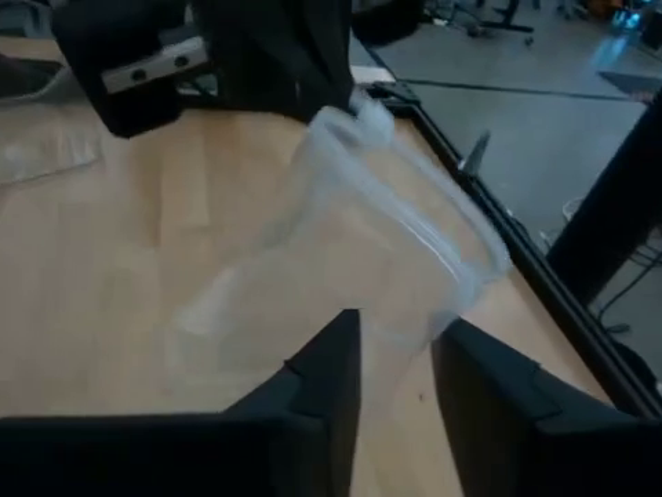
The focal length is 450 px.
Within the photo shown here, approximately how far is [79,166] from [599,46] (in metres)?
5.606

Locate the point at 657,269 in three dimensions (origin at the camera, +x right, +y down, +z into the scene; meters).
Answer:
(1.404, 0.092, 1.835)

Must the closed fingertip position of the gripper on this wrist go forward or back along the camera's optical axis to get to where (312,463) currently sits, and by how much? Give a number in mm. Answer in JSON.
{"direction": "back", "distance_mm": 61}

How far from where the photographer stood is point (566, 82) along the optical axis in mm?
3599

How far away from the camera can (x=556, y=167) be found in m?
2.478

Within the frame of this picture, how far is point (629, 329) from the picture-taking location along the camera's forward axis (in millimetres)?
1543

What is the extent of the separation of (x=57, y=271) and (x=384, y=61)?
321.5 centimetres

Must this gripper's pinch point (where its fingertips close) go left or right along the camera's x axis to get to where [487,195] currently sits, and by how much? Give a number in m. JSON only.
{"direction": "right", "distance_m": 0.168}

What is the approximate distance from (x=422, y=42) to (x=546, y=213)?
221.5 cm

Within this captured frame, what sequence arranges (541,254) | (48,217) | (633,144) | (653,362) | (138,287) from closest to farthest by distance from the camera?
(138,287) → (48,217) → (541,254) → (633,144) → (653,362)

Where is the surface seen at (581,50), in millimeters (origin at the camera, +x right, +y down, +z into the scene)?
(2537, -2006, 4374)

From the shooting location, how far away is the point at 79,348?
0.313 m

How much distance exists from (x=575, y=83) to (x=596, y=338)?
156.90 inches

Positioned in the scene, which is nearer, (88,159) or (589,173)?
(88,159)

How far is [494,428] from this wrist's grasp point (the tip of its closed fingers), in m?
0.042

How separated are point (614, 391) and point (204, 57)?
1.249 ft

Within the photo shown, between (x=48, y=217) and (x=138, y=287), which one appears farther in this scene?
(x=48, y=217)

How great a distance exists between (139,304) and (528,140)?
2.805 metres

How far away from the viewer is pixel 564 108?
124.68 inches

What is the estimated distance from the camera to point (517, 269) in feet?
1.478

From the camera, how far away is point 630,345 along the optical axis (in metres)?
1.487

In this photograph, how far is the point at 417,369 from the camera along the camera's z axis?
342 millimetres

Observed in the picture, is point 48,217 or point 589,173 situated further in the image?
point 589,173

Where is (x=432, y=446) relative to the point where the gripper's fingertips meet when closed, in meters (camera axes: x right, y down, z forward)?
(0.053, 0.115, 0.190)

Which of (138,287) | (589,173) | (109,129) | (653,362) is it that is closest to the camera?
(109,129)

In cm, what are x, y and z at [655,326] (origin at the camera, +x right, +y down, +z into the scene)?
(120.2, 28.8, 157.7)

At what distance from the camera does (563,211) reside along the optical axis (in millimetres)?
2149
